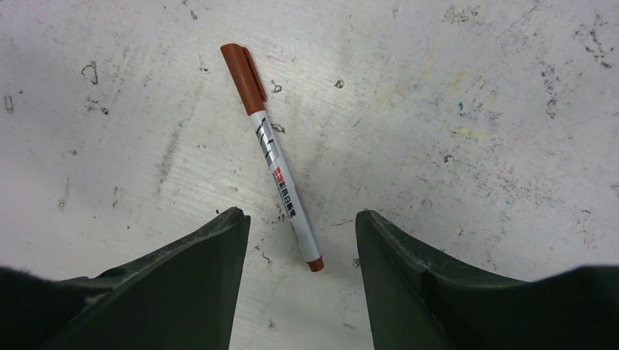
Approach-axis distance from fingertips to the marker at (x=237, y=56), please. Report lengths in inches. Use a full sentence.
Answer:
Ignoring sideways offset, the marker at (x=237, y=56) is ahead of the fingertips along the gripper's pointing direction by 3in.
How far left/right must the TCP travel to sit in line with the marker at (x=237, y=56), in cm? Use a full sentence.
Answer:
With respect to the gripper tips, the lateral displacement of the marker at (x=237, y=56) is 4cm to the left.
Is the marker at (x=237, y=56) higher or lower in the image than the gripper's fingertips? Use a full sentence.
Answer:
In the image, the marker at (x=237, y=56) appears higher than the gripper's fingertips.
